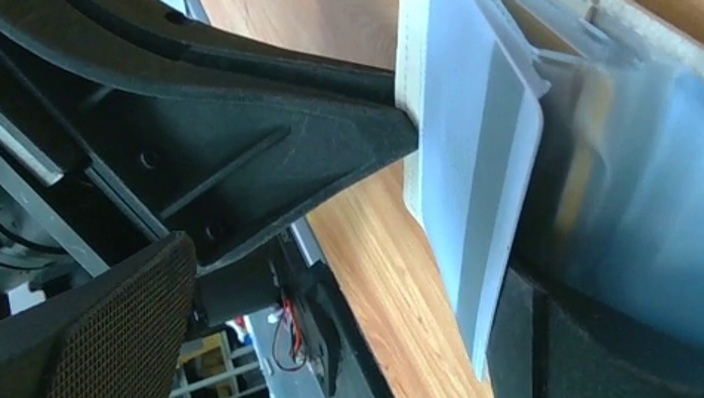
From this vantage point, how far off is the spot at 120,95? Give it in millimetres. 179 mm
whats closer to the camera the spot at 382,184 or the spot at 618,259 the spot at 618,259
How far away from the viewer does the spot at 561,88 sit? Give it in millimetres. 104 mm
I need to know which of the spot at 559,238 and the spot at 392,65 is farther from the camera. the spot at 392,65
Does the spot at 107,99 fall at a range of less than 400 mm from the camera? yes
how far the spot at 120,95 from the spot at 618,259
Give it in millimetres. 138 mm
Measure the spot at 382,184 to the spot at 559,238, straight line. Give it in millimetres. 118 mm
